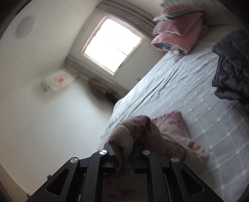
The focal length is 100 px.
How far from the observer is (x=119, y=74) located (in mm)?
2473

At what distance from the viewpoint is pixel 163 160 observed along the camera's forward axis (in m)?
0.069

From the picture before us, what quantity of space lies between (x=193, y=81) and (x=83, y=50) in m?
2.782

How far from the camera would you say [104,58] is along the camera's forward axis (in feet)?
7.660

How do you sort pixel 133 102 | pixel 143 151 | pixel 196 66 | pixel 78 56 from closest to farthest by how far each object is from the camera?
pixel 143 151
pixel 196 66
pixel 133 102
pixel 78 56

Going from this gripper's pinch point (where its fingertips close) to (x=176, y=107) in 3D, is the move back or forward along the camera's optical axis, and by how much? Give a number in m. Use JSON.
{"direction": "forward", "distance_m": 0.329}

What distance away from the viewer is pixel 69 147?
1.478m

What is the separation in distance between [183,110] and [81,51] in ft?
9.298

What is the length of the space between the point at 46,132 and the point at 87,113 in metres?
1.099

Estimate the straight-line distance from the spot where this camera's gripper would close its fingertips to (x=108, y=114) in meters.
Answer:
2.456

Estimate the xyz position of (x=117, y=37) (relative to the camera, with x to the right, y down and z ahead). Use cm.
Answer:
(-19.6, -178.3, 194.0)

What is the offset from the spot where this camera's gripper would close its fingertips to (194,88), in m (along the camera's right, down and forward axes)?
(0.370, -0.142, 0.272)

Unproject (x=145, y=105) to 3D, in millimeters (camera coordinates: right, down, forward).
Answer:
(180, -25, 812)

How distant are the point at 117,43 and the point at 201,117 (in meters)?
2.476

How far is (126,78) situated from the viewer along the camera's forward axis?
98.68 inches

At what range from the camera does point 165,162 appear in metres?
0.066

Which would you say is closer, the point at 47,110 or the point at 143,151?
the point at 143,151

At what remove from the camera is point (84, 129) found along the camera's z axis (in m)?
1.907

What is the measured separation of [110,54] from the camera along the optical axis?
7.357ft

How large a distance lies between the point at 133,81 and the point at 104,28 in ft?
5.486

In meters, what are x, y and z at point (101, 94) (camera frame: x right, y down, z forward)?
(-0.639, -0.375, 2.502)

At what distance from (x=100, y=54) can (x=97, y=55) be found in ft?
0.334

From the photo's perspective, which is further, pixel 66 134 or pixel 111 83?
pixel 111 83

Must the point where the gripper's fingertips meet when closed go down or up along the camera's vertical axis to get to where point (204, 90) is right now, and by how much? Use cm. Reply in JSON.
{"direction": "up", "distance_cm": 11.9}

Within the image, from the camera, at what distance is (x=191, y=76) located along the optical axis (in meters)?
0.462

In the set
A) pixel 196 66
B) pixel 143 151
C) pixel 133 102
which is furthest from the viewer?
pixel 133 102
